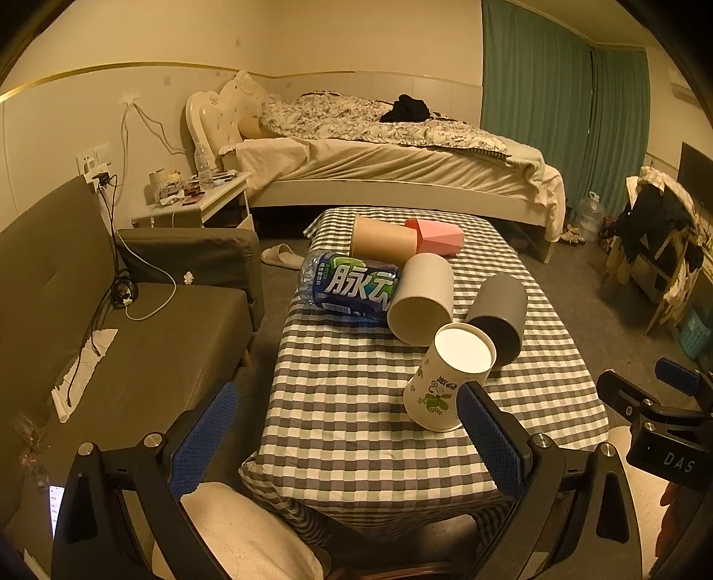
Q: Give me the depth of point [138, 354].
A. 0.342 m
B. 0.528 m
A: B.
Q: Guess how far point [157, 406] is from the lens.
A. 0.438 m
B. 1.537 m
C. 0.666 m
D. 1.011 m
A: A.
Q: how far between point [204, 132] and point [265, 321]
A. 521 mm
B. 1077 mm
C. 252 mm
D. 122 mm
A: B.
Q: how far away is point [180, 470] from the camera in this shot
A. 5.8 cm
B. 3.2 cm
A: A.
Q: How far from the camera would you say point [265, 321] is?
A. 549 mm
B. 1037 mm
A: B.
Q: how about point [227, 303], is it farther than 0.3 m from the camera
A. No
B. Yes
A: B.
